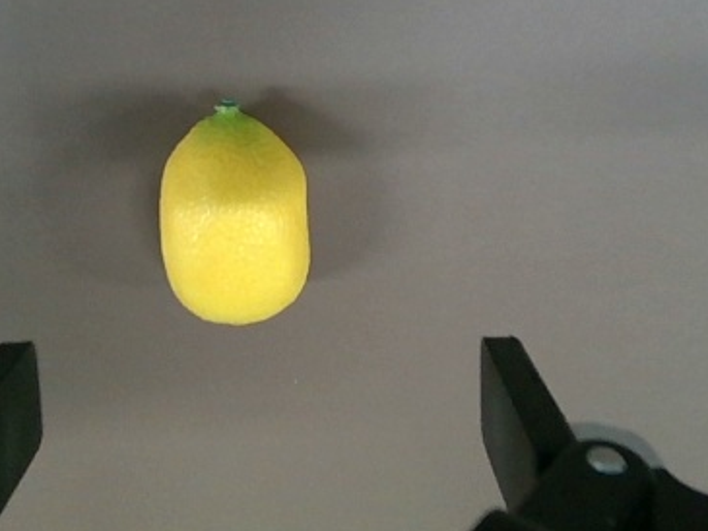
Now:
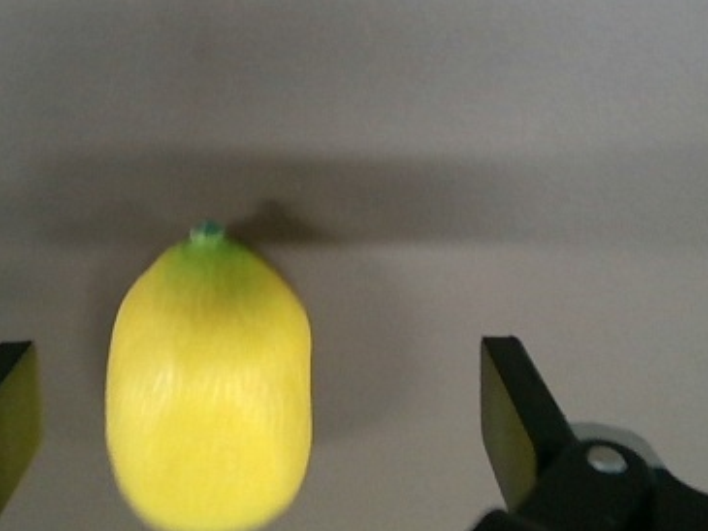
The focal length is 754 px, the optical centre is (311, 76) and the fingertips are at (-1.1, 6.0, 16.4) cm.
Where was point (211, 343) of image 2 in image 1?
[234, 178]
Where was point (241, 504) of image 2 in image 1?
[261, 295]
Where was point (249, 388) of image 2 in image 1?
[263, 208]
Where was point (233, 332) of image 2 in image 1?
[250, 171]
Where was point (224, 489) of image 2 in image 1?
[248, 281]
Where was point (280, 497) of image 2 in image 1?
[290, 289]
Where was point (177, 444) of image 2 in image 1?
[213, 249]
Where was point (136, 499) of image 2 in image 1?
[184, 291]
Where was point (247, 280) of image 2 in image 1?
[258, 137]
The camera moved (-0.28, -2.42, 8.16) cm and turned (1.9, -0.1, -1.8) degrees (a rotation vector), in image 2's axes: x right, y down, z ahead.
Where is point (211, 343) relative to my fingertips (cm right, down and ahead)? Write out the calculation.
Match in image 1: (234, 178)
Lens distortion: small
With the camera's turn undone = (234, 178) rotated by (-1.9, 0.1, 1.8) degrees = (231, 201)
Parallax in y = 201 − 343 = -142 px
Pixels from centre = 201 − 76 = 125 px
Depth = (focal length × move down − pixels from centre × move ahead) ÷ parallax = (754 × (-2.42) − 125 × 8.16) ÷ (-142) = (-1824.68 − 1020) ÷ (-142) = -2844.68 ÷ (-142) = 20.0 cm
Right of the camera = (x − centre x) × depth ÷ focal length = (211 − 311) × 20.0 ÷ 754 = -2.7 cm
Down from the camera = (y − centre y) × depth ÷ focal length = (343 − 76) × 20.0 ÷ 754 = 7.1 cm
From the fingertips = (right, down, depth) − fingertips = (-2.7, 7.1, 20.0) − (-1.1, 6.0, 16.4) = (-1.6, 1.1, 3.6) cm
Between the fingers? no
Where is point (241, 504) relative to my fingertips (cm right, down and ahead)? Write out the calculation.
Match in image 1: (261, 295)
Lens distortion: small
With the camera's turn undone = (261, 295) rotated by (-1.9, 0.1, 1.8) degrees = (254, 321)
Parallax in y = 321 − 504 = -183 px
Pixels from centre = 321 − 76 = 245 px
Depth = (focal length × move down − pixels from centre × move ahead) ÷ parallax = (754 × (-2.42) − 245 × 8.16) ÷ (-183) = (-1824.68 − 1999.2) ÷ (-183) = -3823.88 ÷ (-183) = 20.9 cm
Right of the camera = (x − centre x) × depth ÷ focal length = (241 − 311) × 20.9 ÷ 754 = -1.9 cm
Down from the camera = (y − centre y) × depth ÷ focal length = (504 − 76) × 20.9 ÷ 754 = 11.9 cm
From the fingertips = (right, down, depth) − fingertips = (-1.9, 11.9, 20.9) − (-1.1, 6.0, 16.4) = (-0.8, 5.9, 4.5) cm
Between the fingers? no
